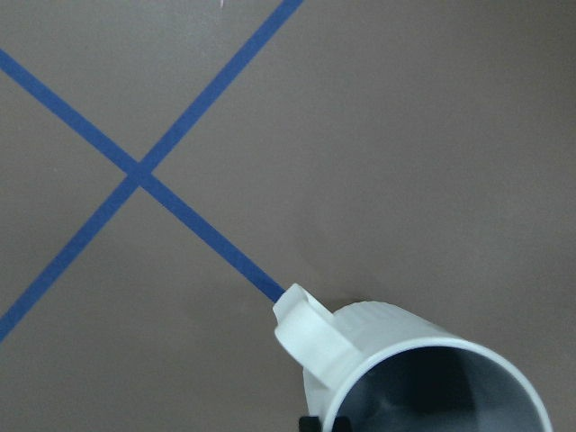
camera-to-point 205,330 distance (centimeters): 24.7
point 126,236 distance from lens (centimeters): 25.2
sensor-to-point 180,177 distance (centimeters): 25.4
Distance (point 16,279, point 180,177) (centimeters): 11.6
camera range to point 10,172 (centimeters): 25.4
